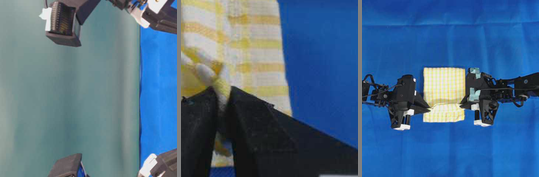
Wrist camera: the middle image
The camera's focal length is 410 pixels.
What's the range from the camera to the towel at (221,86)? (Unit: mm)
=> roughly 138 millimetres
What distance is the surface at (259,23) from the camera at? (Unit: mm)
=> roughly 214 millimetres
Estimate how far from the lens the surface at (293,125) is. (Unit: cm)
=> roughly 11.4 centimetres
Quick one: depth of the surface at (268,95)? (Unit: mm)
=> roughly 201 millimetres
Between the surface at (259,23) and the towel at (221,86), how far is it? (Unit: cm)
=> roughly 8.4 centimetres
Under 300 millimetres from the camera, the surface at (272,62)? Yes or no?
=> yes
